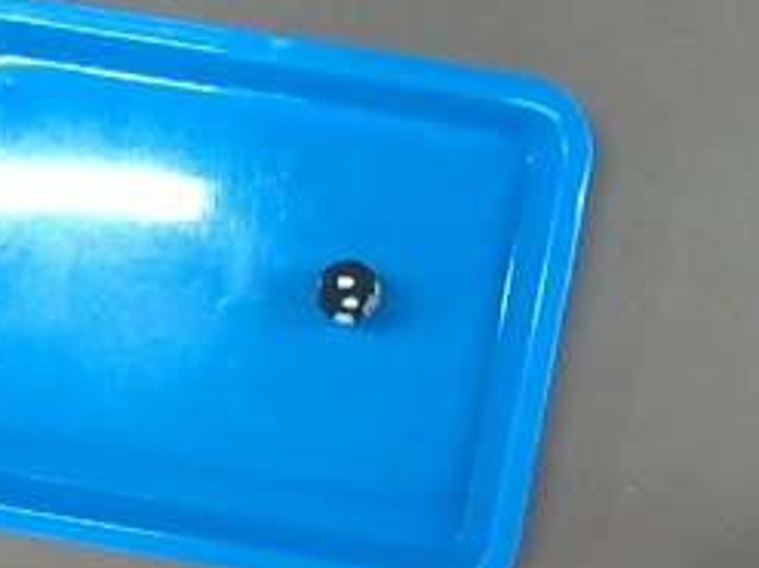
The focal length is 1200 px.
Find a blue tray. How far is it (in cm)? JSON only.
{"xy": [115, 366], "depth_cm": 62.7}
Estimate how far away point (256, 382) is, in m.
0.62
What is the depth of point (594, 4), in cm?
59.9
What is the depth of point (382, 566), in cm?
61.0
